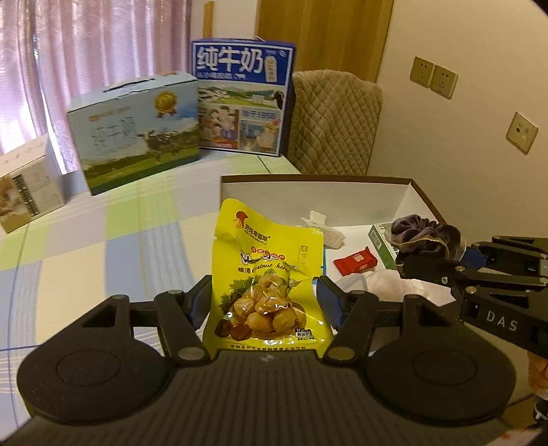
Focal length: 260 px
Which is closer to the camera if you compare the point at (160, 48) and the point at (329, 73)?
The point at (329, 73).
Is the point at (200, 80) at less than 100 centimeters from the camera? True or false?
True.
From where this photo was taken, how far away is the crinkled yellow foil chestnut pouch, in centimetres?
14.5 centimeters.
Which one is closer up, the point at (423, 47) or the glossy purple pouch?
Not found.
